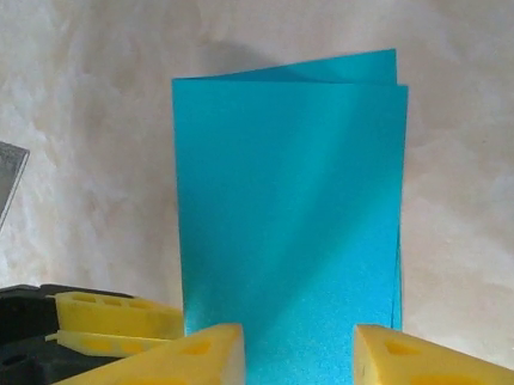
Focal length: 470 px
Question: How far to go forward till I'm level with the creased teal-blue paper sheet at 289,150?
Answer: Still 7.6 cm.

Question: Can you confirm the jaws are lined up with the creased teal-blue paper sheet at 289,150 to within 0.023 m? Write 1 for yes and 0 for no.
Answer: 1

